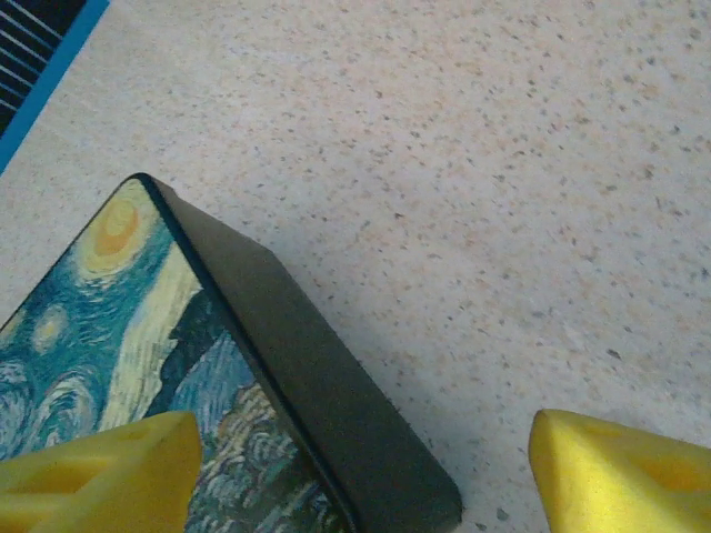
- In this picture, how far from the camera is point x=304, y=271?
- 0.233 m
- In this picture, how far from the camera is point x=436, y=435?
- 0.174 m
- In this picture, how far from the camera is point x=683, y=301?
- 0.149 m
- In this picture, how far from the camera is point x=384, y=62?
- 0.256 m
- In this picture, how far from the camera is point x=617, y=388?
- 0.150 m
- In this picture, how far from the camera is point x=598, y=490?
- 0.068 m
